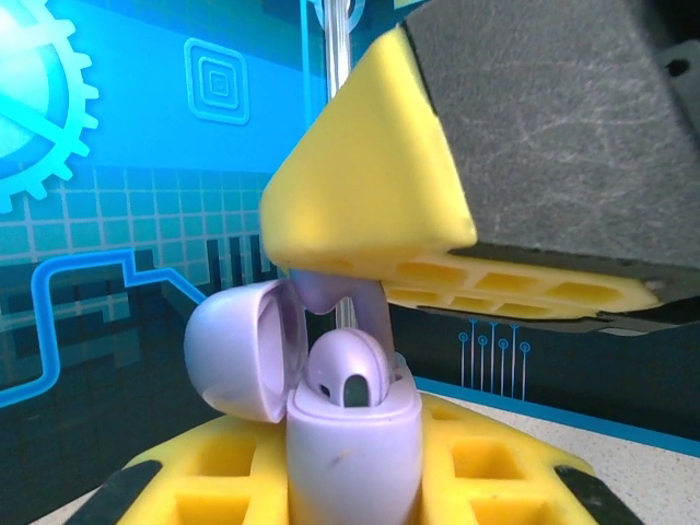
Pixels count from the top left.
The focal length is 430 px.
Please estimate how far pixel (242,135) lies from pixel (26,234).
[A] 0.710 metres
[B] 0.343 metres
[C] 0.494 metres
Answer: B
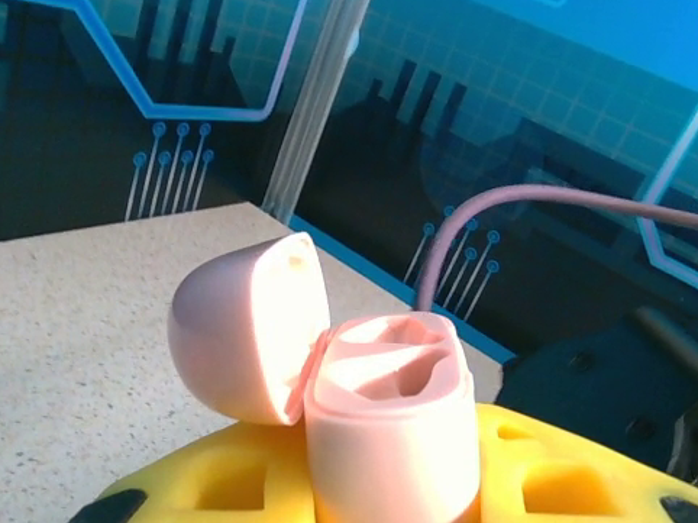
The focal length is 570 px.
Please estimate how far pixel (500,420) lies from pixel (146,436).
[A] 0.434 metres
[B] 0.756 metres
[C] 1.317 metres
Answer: A
